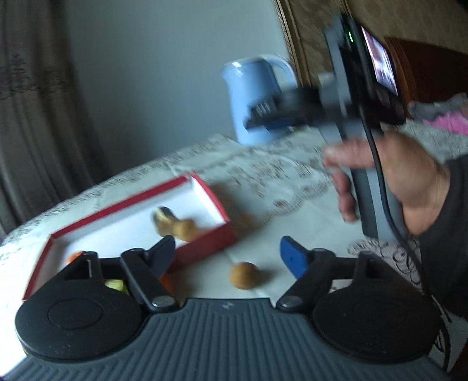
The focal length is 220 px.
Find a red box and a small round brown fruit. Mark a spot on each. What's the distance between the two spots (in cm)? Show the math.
Red box: pixel (205, 243), depth ~ 23.0 cm
Small round brown fruit: pixel (244, 275), depth ~ 18.0 cm
Difference in the image plane ~ 4.3 cm
Depth difference = 23.0 - 18.0 = 5.0 cm
Straight-line distance = sqrt(difference in the image plane**2 + depth difference**2) = sqrt(4.3**2 + 5.0**2) = 6.6 cm
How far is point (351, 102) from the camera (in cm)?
10.8
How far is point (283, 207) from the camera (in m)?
0.291
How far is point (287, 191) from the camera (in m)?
0.326
